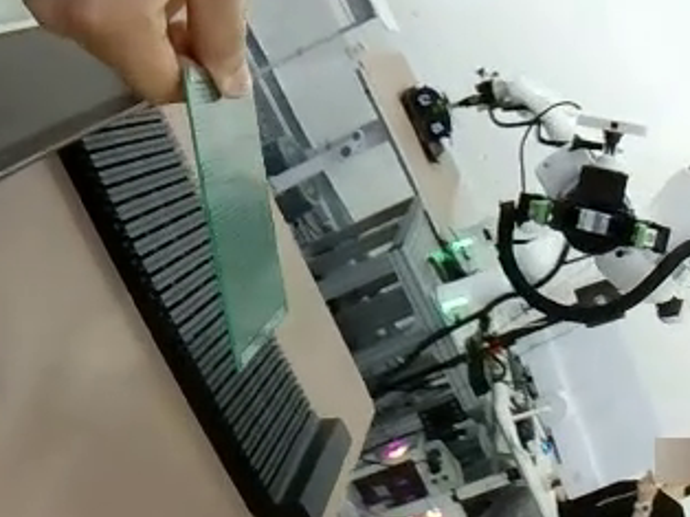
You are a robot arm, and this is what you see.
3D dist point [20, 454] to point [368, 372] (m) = 2.25
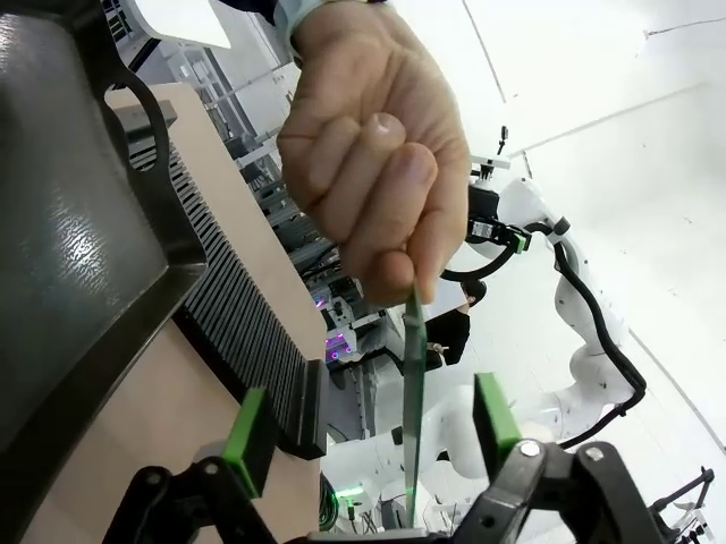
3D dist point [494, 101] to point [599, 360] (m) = 3.80
